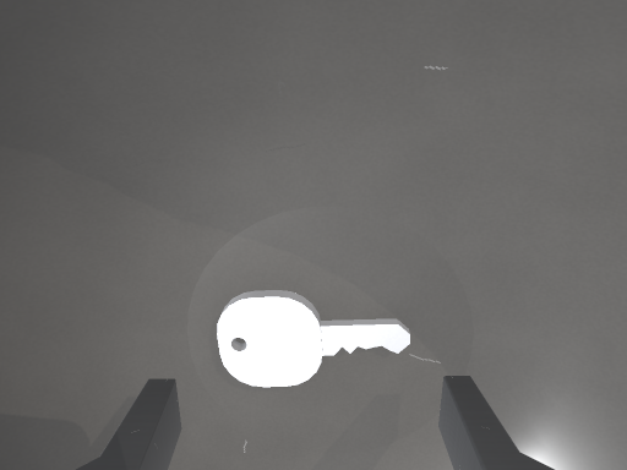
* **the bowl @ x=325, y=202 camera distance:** 11.2 centimeters
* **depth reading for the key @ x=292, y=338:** 12.1 centimeters
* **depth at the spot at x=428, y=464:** 13.5 centimeters
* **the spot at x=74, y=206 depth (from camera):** 10.1 centimeters
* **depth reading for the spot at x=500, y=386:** 12.5 centimeters
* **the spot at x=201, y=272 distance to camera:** 12.0 centimeters
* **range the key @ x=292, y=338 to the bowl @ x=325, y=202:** 3.6 centimeters
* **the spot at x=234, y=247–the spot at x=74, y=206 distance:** 3.6 centimeters
